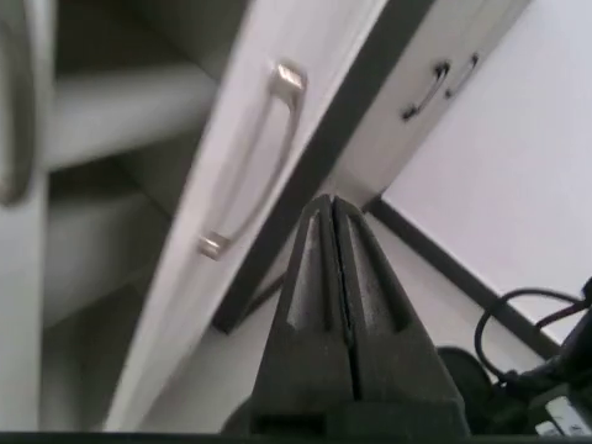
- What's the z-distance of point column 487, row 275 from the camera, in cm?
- Looks like 97.0 cm.
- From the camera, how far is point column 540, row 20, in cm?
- 74.0 cm or so.
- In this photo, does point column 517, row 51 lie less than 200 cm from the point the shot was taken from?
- Yes.
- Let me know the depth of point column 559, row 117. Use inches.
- It's roughly 30.6 in from the lens.
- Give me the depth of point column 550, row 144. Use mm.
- It's 800 mm away.
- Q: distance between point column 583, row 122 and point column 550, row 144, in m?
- They're about 0.066 m apart.
